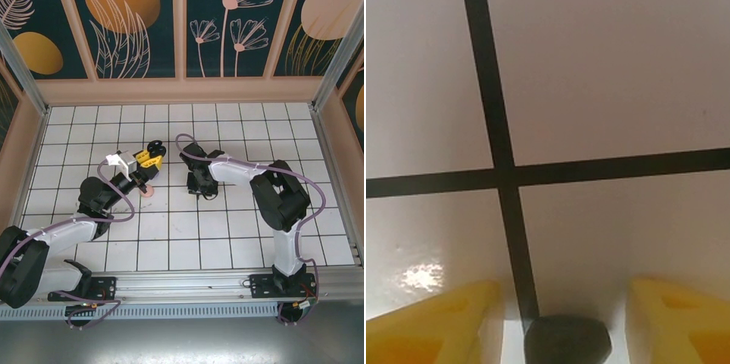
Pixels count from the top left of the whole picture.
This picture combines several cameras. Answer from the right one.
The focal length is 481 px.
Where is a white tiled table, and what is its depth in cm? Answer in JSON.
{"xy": [712, 12], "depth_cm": 7.6}
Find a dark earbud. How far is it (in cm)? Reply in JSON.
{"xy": [566, 356], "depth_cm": 8.9}
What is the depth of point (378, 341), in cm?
6.9
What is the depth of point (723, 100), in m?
0.080
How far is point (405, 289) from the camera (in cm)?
9.8
